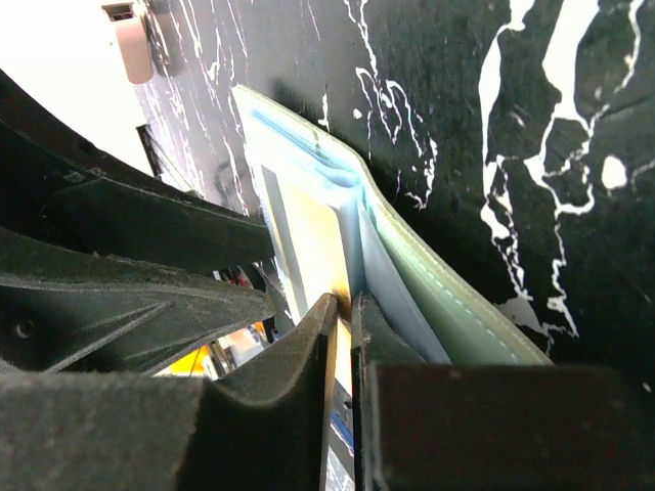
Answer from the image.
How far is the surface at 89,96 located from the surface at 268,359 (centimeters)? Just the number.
59.3
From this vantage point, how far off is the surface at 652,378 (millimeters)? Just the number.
68
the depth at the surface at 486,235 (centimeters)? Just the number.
9.2
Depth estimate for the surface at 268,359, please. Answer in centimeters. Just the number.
8.9
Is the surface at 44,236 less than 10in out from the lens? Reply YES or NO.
YES
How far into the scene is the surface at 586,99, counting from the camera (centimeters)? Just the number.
6.2
